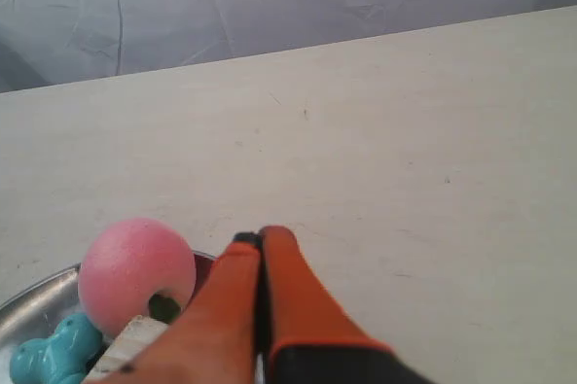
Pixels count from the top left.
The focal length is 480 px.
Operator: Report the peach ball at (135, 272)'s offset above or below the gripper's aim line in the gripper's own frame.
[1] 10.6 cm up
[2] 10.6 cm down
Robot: 2
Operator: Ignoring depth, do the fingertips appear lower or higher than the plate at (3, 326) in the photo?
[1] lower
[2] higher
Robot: 2
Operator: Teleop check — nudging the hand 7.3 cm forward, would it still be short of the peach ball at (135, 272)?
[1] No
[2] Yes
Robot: 2
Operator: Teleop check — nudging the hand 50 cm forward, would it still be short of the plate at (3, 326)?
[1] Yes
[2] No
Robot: 2
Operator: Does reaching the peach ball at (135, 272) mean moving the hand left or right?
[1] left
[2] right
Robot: 1
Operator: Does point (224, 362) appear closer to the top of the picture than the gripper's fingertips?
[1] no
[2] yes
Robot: 1
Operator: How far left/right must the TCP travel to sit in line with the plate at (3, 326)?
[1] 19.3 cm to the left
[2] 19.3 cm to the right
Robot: 1
